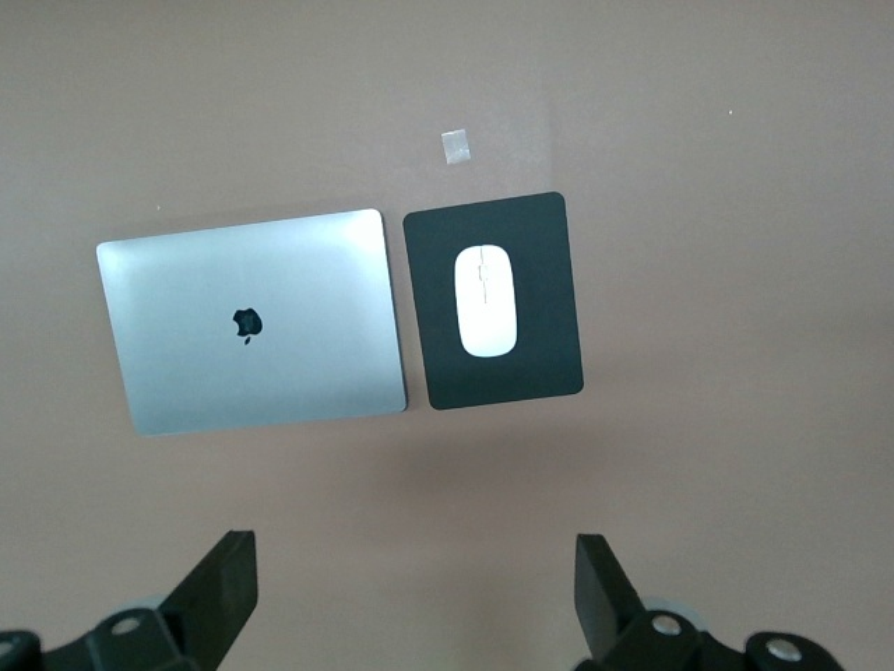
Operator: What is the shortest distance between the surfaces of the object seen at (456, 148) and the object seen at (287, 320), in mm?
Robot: 85 mm
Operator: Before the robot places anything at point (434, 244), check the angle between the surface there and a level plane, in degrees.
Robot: 1°
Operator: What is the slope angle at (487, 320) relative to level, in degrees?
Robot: 0°
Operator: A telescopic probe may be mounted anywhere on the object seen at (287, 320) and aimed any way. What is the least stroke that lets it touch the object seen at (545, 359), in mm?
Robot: 20 mm
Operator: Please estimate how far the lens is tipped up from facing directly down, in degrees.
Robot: 10°
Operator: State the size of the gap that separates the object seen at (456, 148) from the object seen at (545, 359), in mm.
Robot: 40 mm
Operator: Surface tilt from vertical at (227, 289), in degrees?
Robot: 89°
